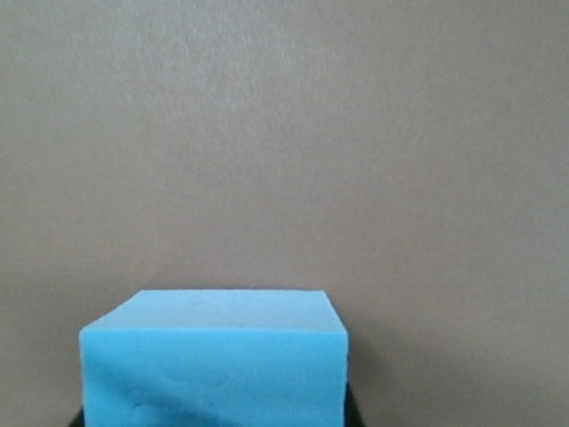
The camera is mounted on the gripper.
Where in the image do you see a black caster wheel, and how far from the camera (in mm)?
I don't see the black caster wheel anywhere in the frame.
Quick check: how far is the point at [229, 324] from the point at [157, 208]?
Around 65 millimeters, point to point.
